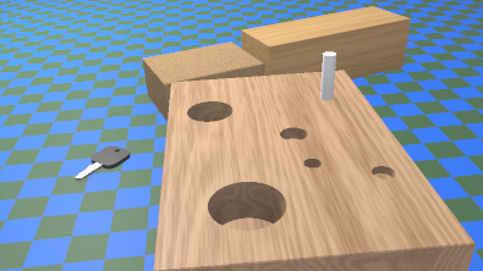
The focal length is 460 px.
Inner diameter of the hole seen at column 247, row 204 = 36 mm
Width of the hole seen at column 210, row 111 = 29 mm
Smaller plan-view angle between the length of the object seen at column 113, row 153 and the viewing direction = 33 deg
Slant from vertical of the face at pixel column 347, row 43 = 0 deg
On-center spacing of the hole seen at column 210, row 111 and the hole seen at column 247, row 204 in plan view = 100 mm
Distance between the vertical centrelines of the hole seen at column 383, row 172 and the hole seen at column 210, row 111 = 117 mm
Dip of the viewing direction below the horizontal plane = 29 deg
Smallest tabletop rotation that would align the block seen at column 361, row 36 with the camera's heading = 66 deg
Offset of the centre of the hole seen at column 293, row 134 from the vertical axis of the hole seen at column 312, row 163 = 32 mm
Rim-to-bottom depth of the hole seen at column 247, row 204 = 23 mm
